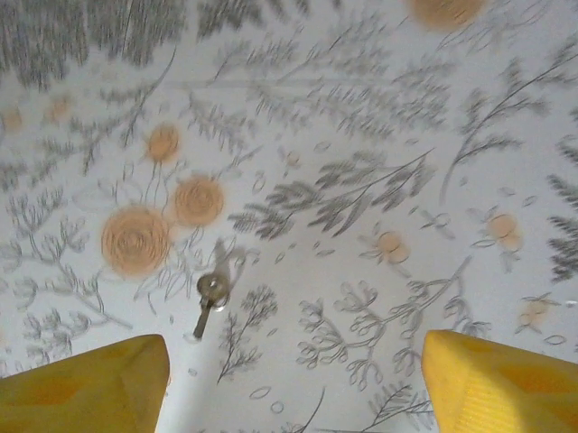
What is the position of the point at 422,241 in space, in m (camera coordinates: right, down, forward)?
(0.068, 0.013, 0.182)

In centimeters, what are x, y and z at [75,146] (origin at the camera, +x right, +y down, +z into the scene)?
(-12.4, -4.0, 20.0)

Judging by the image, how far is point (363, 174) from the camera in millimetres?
187

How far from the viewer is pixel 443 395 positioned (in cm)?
8.3

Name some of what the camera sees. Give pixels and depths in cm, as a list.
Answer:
- key [208, 301]: 18.6 cm
- worktop [378, 135]: 18.8 cm

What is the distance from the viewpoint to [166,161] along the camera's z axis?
196 millimetres

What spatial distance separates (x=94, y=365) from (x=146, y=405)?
0.02 m

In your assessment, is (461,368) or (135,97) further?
(135,97)

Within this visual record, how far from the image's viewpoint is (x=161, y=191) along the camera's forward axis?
0.19 m

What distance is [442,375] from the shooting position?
0.272ft

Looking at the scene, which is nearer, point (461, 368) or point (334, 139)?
point (461, 368)

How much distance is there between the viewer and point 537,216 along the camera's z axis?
179 millimetres

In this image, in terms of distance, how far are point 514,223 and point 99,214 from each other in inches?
8.75

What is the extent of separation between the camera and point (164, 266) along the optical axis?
0.626 feet

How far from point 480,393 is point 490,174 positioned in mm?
144

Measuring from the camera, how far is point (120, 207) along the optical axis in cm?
19.5

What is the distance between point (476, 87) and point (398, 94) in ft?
0.14

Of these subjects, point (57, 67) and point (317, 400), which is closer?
point (317, 400)
